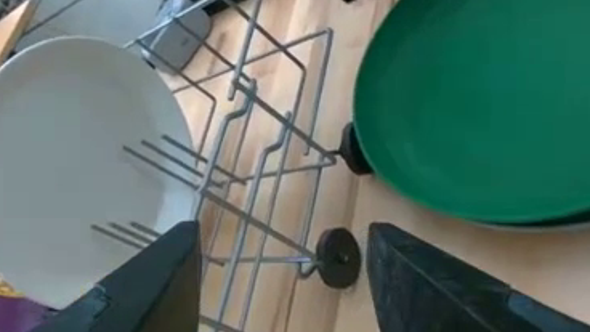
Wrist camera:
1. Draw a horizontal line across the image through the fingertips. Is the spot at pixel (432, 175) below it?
No.
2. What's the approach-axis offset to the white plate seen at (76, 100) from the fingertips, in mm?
338 mm more.
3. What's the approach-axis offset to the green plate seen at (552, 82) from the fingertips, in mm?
249 mm more.
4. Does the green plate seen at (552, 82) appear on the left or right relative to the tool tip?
Hmm, right.
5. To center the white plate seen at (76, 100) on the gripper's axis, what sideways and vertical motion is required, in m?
Move the gripper 0.151 m to the left and 0.054 m down.
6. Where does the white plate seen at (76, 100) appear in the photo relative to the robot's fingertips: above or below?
In the photo, the white plate seen at (76, 100) is above the robot's fingertips.
